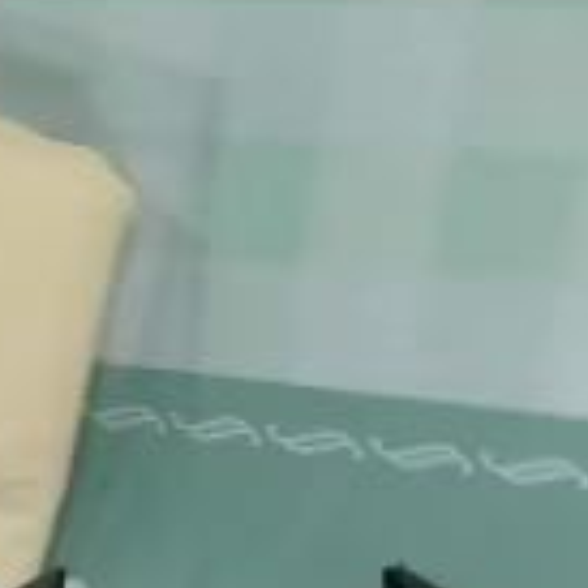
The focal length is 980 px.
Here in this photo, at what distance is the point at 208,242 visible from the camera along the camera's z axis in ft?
1.05

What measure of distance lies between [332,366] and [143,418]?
0.07 m

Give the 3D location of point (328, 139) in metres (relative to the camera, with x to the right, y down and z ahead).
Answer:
(0.010, -0.046, 0.306)

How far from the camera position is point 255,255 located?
0.32 m

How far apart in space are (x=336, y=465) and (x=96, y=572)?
10.4 centimetres

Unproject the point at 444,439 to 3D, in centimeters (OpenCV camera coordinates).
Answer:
(4.7, 4.5, 30.7)

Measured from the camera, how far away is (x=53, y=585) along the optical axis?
0.18m

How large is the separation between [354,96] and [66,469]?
163mm

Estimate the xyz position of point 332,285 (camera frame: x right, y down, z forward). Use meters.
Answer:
(0.012, -0.003, 0.310)

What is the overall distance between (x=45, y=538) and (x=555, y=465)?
183mm

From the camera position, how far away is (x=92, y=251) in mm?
331

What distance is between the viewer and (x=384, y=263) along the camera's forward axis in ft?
1.00

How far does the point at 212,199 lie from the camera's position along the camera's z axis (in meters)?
0.32

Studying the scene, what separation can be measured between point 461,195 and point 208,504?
13.2 cm

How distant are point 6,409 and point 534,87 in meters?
0.20

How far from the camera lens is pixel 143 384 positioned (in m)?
0.33

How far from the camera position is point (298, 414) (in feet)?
1.05

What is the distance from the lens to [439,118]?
0.30 meters
